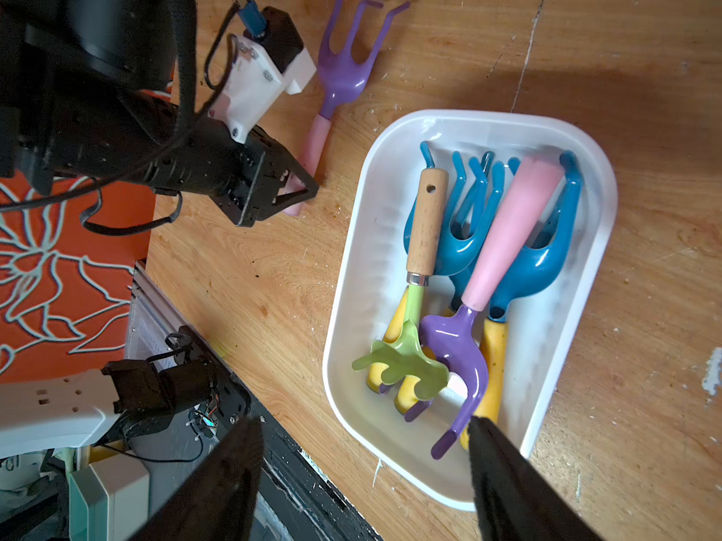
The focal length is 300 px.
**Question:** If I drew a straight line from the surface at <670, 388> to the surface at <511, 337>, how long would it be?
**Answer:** about 9.6 cm

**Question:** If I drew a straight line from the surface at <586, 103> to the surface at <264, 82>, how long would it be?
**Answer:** about 23.7 cm

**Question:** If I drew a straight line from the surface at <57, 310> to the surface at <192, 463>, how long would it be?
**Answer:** about 36.4 cm

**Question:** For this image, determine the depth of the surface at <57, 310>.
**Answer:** about 58.0 cm

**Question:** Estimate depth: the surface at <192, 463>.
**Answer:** about 54.8 cm

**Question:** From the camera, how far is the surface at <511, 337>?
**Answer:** about 24.0 cm

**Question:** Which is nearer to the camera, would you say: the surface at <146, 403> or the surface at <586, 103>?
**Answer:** the surface at <586, 103>

